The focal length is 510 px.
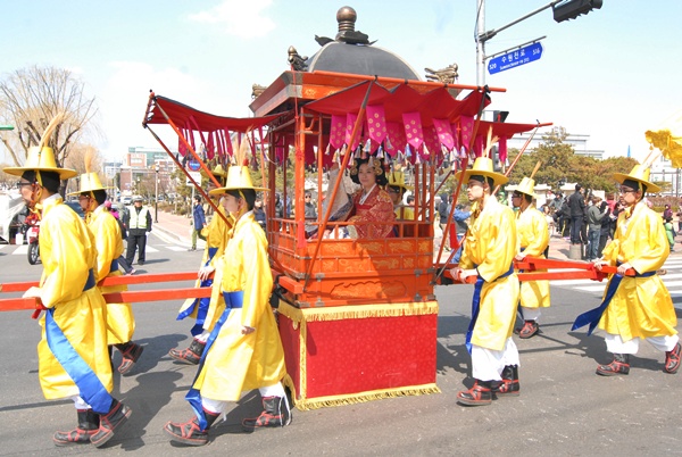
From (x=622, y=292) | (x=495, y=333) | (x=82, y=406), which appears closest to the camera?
(x=82, y=406)

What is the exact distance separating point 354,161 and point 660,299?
3.26 metres

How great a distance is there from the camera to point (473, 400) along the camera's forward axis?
413cm

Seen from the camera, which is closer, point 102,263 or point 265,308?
point 265,308

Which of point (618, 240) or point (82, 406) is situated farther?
point (618, 240)

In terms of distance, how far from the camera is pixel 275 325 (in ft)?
12.4

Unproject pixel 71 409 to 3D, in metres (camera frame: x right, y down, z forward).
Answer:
(-2.16, 1.45, 4.09)

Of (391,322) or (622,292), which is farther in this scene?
(622,292)

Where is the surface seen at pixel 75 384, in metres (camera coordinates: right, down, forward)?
(-1.72, 1.01, 3.30)

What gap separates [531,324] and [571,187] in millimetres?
22467

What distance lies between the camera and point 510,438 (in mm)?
3633

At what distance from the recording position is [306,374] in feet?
13.3

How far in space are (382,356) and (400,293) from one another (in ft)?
1.79

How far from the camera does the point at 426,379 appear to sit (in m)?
4.45

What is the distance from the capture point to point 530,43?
1013 cm

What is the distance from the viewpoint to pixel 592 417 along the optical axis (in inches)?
157

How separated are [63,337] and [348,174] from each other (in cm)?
327

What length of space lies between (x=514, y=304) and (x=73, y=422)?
11.8 ft

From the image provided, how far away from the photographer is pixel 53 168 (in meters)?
3.40

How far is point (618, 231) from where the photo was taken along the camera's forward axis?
206 inches

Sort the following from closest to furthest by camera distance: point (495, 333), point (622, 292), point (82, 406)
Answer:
1. point (82, 406)
2. point (495, 333)
3. point (622, 292)

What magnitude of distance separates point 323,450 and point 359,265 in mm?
1464

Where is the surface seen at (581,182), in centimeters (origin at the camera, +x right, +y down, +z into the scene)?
(1536, -294, 3266)
